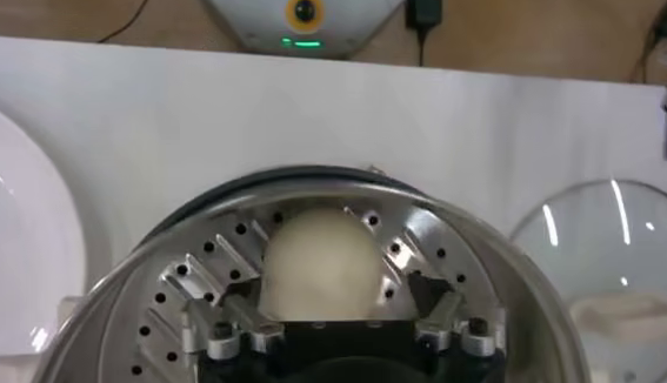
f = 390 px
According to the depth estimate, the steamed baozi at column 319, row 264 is 0.209m from the camera.
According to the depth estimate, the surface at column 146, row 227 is 0.373m from the camera.
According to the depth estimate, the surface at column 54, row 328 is 0.352m from the camera.
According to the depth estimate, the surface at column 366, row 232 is 0.231m from the camera.
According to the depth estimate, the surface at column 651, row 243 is 0.469m from the camera.
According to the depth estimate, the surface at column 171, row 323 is 0.246m from the camera.
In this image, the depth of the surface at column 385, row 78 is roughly 0.396m.
